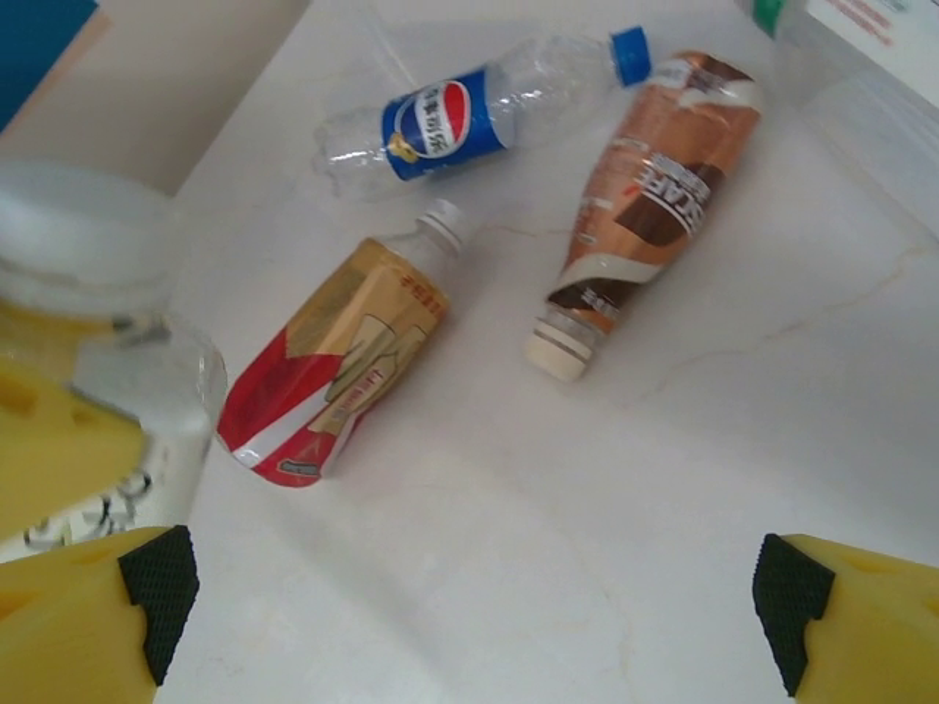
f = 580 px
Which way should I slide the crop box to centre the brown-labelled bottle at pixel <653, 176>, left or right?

right

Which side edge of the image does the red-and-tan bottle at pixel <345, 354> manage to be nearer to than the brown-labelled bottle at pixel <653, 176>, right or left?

left

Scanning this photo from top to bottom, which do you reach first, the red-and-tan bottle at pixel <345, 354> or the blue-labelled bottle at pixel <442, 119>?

the blue-labelled bottle

